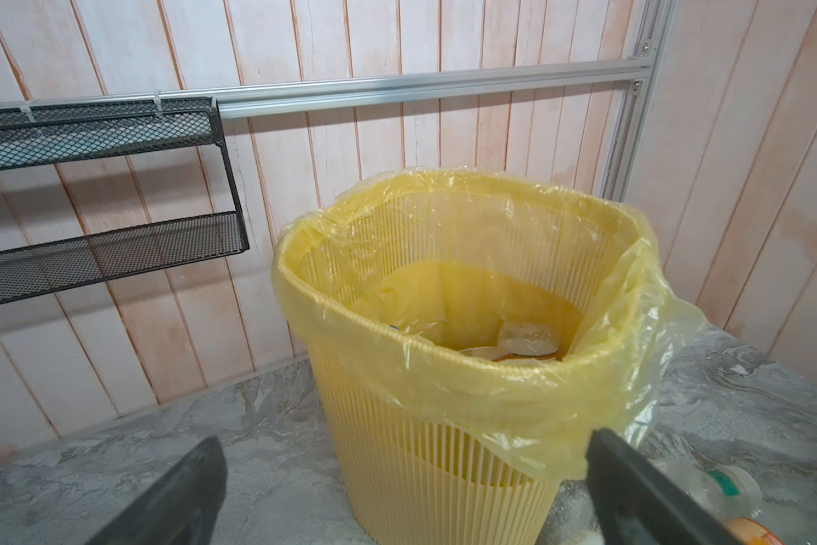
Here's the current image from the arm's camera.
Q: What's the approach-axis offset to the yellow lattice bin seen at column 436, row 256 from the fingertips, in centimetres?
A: 31.3 centimetres or so.
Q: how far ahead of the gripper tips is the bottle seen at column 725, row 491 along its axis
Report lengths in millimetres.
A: Something like 155 millimetres.
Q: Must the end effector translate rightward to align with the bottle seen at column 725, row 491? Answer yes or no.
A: yes
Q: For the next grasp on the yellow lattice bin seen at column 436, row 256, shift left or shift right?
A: right
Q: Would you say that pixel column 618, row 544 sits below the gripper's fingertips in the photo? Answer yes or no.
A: Yes.
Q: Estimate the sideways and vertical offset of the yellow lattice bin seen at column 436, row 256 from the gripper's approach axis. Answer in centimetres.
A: You'd move 3.4 centimetres to the right and 12.2 centimetres down.
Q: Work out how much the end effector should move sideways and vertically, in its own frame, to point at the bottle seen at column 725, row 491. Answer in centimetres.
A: The in-plane displacement from the gripper axis to the bottle seen at column 725, row 491 amounts to 31.2 centimetres to the right and 28.0 centimetres down.
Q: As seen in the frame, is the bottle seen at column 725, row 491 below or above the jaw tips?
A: The bottle seen at column 725, row 491 appears below the jaw tips in the frame.
